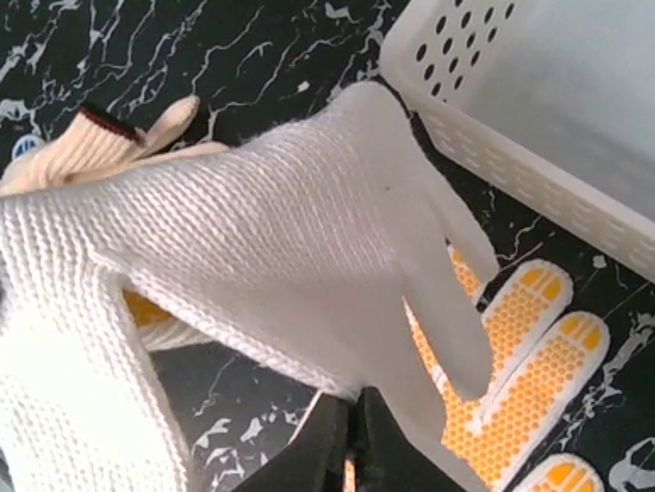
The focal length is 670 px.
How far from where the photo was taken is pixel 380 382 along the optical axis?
0.151 metres

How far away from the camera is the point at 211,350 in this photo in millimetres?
362

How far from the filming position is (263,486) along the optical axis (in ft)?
0.282

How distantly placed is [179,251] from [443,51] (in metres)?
0.218

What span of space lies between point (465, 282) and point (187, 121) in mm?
185

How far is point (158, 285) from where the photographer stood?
0.397 feet

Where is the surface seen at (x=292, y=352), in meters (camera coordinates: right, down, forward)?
(-0.007, 0.021, 0.131)

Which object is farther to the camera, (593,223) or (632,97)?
(632,97)

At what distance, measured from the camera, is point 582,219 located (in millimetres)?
286

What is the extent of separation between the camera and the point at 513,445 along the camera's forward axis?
296mm

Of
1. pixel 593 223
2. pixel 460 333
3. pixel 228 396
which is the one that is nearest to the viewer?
pixel 460 333

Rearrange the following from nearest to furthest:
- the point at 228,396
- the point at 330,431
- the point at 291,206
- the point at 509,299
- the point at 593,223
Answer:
the point at 330,431 → the point at 291,206 → the point at 593,223 → the point at 509,299 → the point at 228,396

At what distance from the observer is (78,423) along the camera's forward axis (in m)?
0.118

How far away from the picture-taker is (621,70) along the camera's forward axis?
0.333 metres

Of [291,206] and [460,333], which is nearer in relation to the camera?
[291,206]

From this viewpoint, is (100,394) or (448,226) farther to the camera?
(448,226)

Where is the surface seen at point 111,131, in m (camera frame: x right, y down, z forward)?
(-0.111, -0.058, 0.355)

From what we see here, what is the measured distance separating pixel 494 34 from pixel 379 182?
0.671 feet

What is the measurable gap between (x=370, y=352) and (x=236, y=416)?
0.212m

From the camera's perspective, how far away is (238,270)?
0.133 metres

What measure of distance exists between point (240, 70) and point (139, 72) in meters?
0.067

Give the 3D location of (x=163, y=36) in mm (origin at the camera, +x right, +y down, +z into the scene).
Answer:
(-100, -127, 428)
